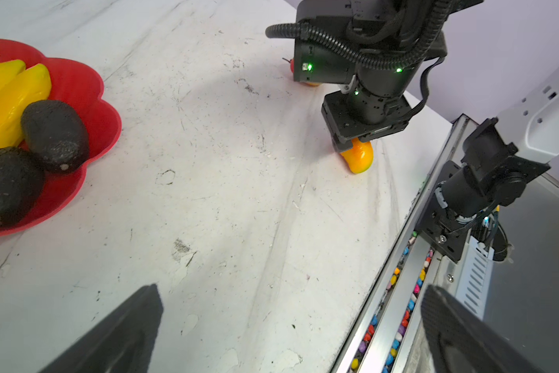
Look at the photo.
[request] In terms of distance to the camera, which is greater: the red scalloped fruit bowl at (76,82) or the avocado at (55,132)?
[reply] the red scalloped fruit bowl
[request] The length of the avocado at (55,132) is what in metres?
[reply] approx. 0.081 metres
